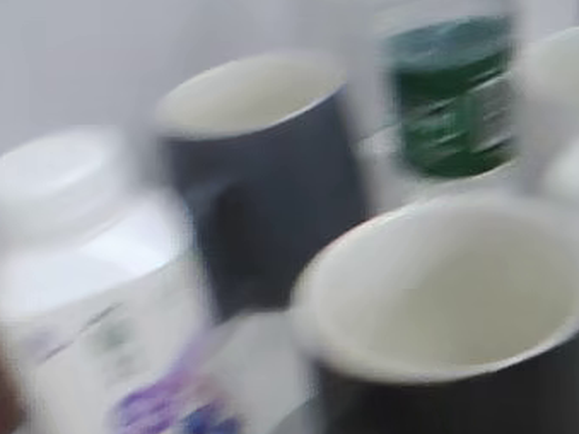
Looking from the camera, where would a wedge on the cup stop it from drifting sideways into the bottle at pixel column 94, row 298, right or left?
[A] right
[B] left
[B] left

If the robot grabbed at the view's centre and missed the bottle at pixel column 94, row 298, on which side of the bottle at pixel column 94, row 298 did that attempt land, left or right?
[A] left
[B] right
[B] right

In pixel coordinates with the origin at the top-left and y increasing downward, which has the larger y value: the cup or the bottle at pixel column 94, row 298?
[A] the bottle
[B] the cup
[A] the bottle

